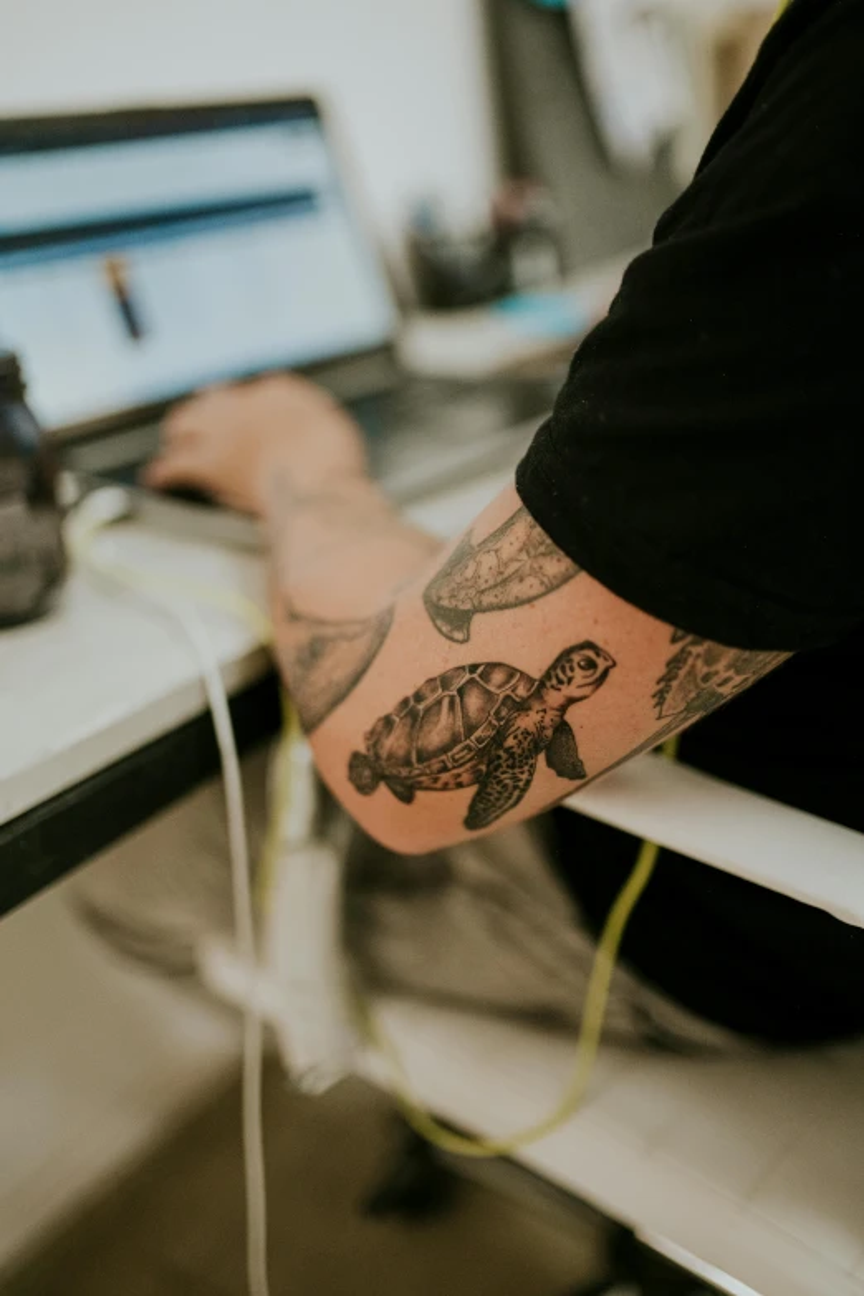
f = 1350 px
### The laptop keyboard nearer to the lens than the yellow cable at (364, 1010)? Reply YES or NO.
NO

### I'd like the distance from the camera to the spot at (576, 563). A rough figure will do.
43 cm

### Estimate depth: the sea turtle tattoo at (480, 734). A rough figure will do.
46 cm

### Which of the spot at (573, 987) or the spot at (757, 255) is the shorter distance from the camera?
The spot at (757, 255)

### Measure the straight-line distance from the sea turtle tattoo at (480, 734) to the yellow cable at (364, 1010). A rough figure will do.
18 cm

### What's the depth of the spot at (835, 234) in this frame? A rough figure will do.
38 cm

